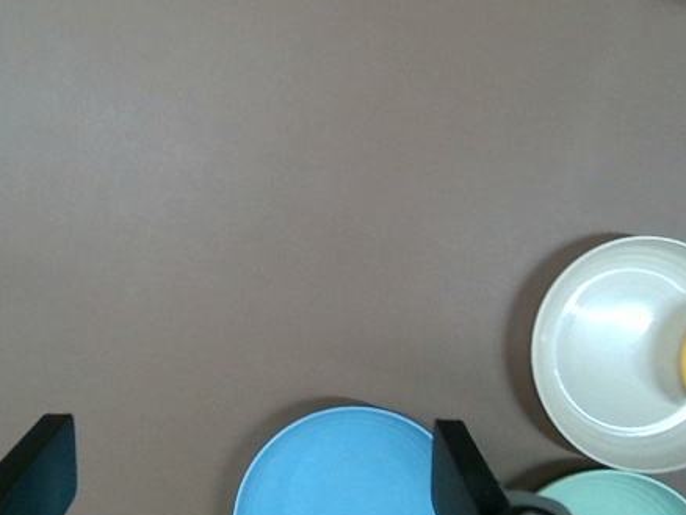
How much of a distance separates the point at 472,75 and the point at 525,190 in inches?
4.39

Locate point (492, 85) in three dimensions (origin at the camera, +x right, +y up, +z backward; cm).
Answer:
(13.2, 15.3, -54.1)

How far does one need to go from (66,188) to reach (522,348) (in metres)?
0.42

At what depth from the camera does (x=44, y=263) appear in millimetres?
503

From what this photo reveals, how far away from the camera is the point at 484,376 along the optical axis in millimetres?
547

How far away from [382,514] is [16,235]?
39.2 cm

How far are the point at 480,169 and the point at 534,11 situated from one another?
0.15 metres

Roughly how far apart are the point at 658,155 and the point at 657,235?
7.1 centimetres

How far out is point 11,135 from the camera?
49.6 cm

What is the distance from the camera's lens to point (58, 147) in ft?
1.64

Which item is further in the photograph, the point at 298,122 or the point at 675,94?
the point at 675,94

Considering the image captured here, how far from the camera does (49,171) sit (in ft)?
1.64

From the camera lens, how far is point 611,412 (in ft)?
1.79

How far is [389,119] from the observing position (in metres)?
0.53

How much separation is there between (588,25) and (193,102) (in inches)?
14.13

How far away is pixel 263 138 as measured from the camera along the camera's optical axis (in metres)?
0.52

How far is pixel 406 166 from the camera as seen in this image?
1.754 feet

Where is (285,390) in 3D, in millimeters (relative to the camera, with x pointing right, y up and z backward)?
(-50, -114, -529)

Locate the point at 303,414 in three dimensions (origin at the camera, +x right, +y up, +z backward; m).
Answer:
(-0.035, -0.134, -0.531)

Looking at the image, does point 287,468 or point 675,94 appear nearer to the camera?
point 287,468
